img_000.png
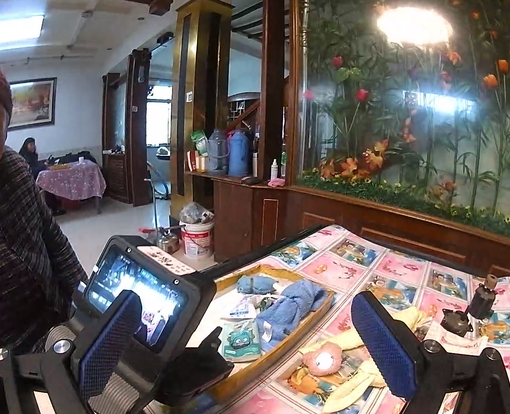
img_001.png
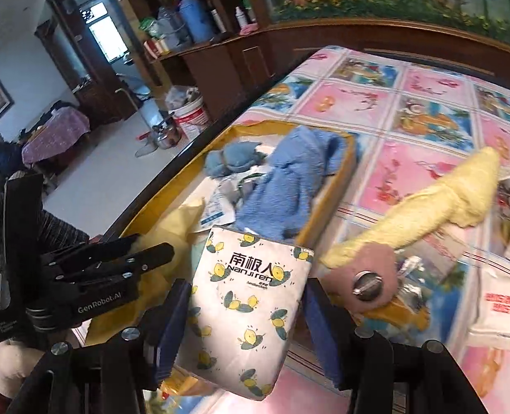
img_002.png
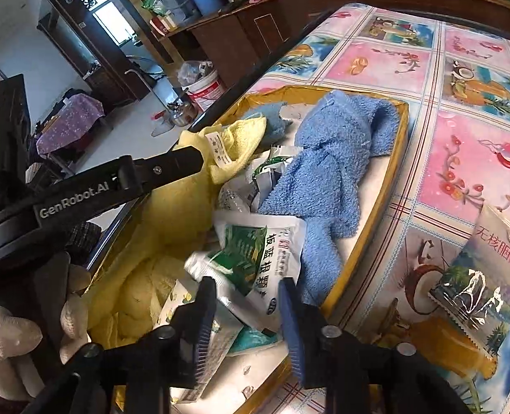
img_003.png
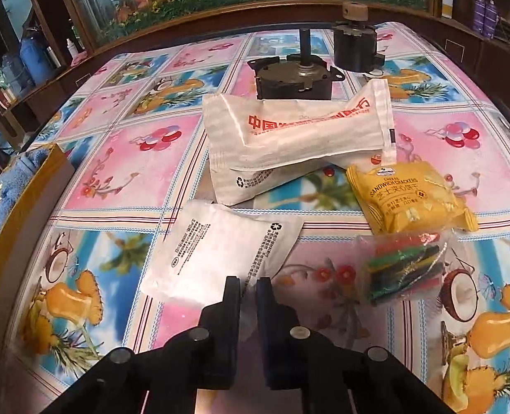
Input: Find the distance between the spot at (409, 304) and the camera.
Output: 0.1 meters.
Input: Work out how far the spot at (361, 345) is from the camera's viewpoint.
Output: 0.1 meters.
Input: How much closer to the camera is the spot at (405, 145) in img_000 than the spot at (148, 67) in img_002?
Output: 2.0 meters.
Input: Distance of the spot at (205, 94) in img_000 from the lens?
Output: 2.3 meters.
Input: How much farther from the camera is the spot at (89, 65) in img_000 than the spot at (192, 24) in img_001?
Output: 2.5 meters.
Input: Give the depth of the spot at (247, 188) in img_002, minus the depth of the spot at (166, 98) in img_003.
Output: -0.1 meters.
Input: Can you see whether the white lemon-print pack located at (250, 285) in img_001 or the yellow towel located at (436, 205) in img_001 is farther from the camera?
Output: The yellow towel.
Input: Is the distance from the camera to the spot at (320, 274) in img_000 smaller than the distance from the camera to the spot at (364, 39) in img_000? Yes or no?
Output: Yes.
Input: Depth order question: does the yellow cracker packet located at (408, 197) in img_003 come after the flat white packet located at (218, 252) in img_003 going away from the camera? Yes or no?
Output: No.
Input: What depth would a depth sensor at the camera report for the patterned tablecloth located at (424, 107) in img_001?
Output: 0.3 meters.
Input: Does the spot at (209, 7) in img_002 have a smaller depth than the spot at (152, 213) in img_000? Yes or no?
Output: Yes.
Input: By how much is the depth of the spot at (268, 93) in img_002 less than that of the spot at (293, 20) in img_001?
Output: 0.9 meters.
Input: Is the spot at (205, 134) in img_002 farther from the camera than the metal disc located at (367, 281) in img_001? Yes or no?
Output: Yes.
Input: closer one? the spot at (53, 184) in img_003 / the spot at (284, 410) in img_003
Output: The spot at (284, 410) in img_003.
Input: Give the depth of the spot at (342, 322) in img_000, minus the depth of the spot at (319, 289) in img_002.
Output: 0.3 meters.
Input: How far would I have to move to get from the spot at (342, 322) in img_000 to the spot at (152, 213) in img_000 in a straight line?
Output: 3.4 meters.
